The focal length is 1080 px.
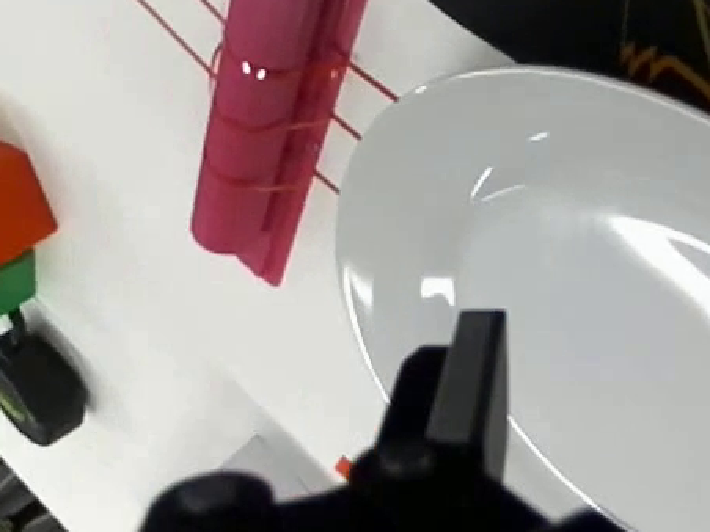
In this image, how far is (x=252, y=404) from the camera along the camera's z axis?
579 mm

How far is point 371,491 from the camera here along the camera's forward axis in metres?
0.117

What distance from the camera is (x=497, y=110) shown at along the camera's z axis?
30.3cm

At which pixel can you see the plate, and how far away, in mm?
(693, 330), 318 mm

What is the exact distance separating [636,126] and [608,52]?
25 mm

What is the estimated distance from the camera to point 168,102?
46.7 centimetres

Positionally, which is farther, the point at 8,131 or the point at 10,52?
the point at 8,131

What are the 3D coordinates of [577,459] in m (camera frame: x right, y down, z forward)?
(0.082, 0.071, 0.392)

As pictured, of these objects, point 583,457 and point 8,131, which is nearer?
point 583,457

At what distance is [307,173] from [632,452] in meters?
0.161

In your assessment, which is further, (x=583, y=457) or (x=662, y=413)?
(x=583, y=457)

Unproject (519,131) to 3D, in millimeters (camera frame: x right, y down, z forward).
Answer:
(47, -39, 307)

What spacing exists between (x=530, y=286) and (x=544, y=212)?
3.5cm

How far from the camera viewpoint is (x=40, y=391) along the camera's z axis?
0.725 meters

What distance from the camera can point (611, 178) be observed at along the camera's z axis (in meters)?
0.305

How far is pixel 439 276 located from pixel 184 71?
0.446ft

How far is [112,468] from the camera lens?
78.9 cm

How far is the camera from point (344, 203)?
370 mm
